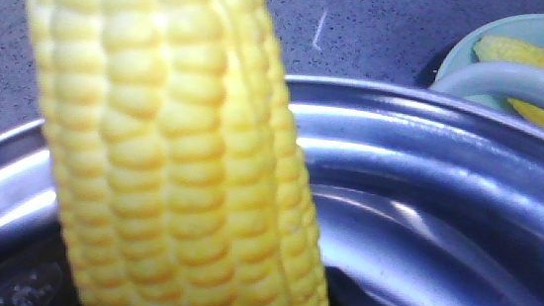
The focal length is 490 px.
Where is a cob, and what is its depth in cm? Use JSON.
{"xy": [188, 221], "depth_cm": 7.5}
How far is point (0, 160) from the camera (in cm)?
10.5
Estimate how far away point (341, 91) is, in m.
0.121
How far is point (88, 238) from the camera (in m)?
0.079
